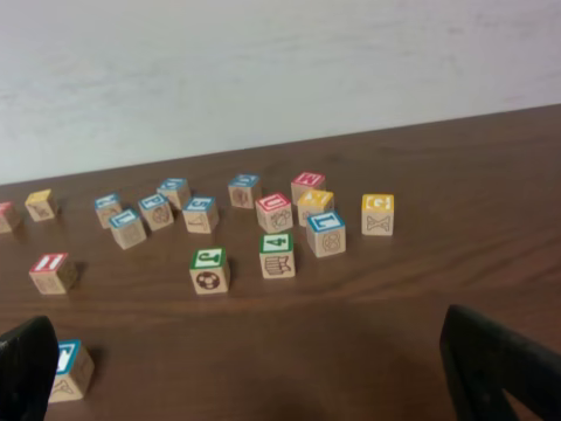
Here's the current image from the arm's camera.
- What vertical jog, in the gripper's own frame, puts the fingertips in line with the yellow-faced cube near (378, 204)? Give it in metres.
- down 0.083 m
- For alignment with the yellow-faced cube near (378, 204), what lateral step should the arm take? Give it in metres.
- right 0.136 m
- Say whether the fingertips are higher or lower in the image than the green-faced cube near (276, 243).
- lower
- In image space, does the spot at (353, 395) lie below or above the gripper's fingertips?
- below
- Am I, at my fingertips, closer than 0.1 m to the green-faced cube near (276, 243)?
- no
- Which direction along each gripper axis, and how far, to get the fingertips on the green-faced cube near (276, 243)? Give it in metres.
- right 0.031 m, down 0.103 m, forward 0.233 m
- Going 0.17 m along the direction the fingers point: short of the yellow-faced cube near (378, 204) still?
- yes
